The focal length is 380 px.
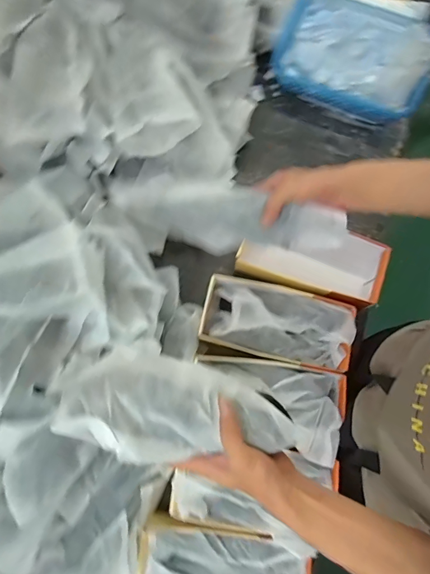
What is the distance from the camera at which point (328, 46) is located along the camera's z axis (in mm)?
877

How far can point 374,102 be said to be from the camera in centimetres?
85.5

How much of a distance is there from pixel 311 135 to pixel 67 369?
2.418 ft

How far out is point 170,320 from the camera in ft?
2.505

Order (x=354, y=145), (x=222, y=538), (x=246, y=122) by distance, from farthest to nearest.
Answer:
(x=354, y=145) → (x=246, y=122) → (x=222, y=538)

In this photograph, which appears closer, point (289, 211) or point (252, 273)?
point (289, 211)

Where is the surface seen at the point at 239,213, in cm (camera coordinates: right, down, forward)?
(3.3, -9.7, 50.2)

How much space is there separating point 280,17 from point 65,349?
83.3cm

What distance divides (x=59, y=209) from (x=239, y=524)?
611mm

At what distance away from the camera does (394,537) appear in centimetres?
37.3

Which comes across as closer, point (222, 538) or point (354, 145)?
point (222, 538)

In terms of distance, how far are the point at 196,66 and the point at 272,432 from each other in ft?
2.281

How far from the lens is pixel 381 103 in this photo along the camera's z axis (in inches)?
33.50

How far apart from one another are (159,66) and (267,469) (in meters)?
0.707

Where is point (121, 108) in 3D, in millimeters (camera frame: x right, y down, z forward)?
(-161, -308, 656)

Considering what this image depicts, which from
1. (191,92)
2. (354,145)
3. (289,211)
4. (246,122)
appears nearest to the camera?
(289,211)

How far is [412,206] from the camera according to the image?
463 mm

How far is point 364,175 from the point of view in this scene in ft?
1.477

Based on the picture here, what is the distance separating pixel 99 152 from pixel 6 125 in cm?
15.4

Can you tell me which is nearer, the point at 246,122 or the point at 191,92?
the point at 191,92

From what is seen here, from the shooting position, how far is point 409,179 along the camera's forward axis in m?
0.443

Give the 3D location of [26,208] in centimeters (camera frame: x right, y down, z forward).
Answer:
(-32.3, -13.4, 65.1)

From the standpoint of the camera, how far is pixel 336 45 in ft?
2.888
